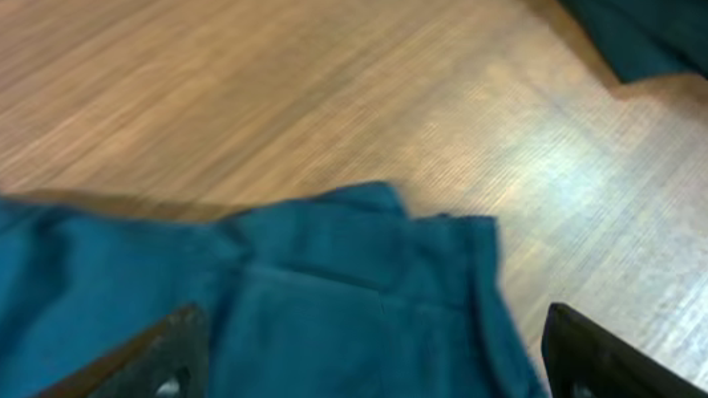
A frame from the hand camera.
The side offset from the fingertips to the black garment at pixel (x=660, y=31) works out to 0.172 m right.
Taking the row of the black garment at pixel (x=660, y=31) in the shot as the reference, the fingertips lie below it.
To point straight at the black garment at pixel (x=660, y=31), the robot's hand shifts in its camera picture up.
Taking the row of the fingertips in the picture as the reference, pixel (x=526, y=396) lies below it.
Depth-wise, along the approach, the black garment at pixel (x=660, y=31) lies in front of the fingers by 0.201 m.
